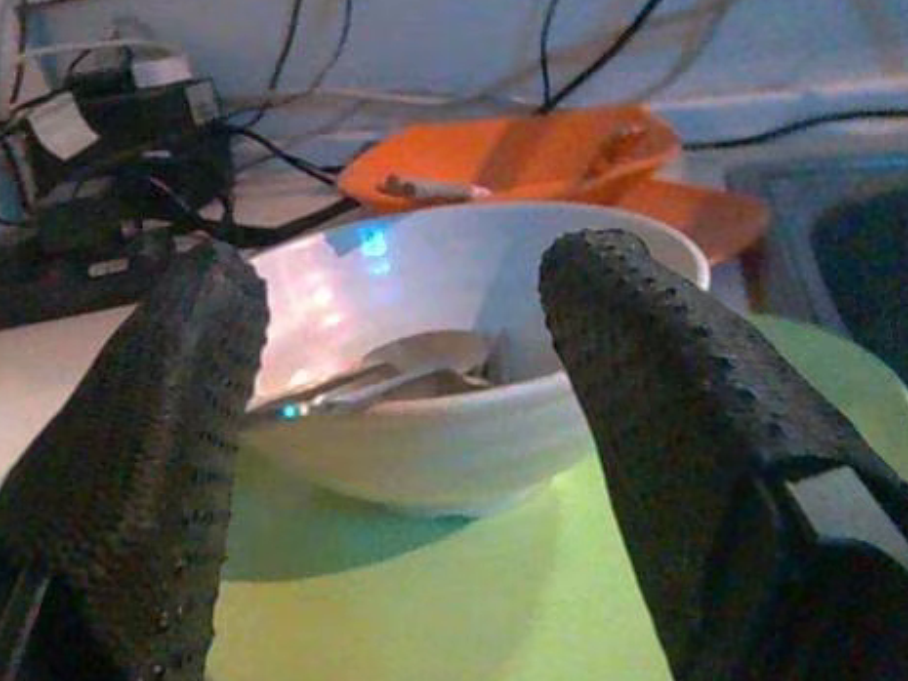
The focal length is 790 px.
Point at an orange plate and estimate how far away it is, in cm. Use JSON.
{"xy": [586, 155], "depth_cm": 47.3}
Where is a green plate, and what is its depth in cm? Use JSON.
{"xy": [348, 598], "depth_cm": 20.0}
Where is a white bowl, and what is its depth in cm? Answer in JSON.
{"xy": [362, 285], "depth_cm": 29.2}
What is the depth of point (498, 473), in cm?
19.8
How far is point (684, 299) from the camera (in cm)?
8.1
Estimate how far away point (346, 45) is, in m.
0.656
